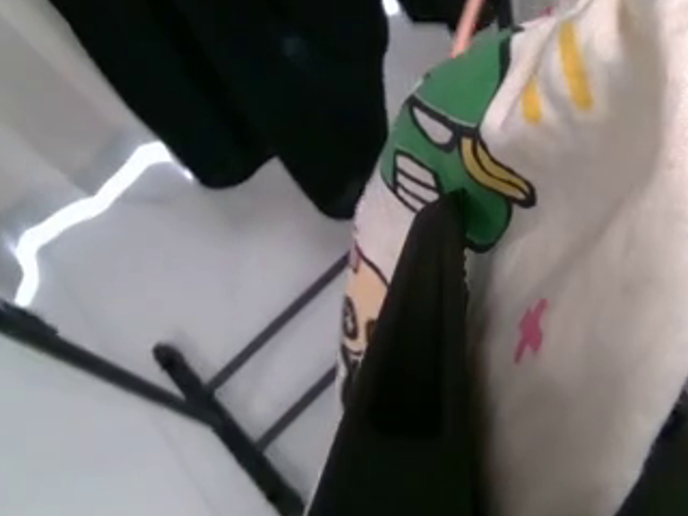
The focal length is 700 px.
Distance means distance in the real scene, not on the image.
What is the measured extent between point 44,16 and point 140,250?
448 mm

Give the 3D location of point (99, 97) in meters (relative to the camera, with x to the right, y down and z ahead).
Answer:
(-0.463, -0.309, 1.401)

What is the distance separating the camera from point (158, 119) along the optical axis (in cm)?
82.5

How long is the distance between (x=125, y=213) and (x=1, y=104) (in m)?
0.294

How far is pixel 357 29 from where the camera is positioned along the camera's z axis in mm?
658

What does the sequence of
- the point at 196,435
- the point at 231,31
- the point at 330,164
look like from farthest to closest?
1. the point at 196,435
2. the point at 330,164
3. the point at 231,31

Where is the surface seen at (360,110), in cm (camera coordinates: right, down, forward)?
(1.9, -16.5, 78.2)

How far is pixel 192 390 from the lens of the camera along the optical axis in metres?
1.231

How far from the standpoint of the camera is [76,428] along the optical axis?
4.202ft

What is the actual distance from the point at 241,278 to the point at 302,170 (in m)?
0.510

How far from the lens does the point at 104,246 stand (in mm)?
1441

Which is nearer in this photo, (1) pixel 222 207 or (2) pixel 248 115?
(2) pixel 248 115

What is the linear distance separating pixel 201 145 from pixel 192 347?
1.770 ft

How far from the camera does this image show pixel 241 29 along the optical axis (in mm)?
664

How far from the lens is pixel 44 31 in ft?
4.086

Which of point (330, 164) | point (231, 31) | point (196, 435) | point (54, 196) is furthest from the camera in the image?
point (54, 196)

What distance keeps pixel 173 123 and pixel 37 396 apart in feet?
2.390

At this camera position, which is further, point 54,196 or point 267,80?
point 54,196

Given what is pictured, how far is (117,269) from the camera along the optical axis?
4.625 ft

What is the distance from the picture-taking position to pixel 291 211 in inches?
53.99

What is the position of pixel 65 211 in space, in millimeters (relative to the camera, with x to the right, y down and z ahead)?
(-556, -95, 1489)

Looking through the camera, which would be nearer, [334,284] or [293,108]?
[293,108]

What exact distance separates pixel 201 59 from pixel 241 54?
0.051 meters
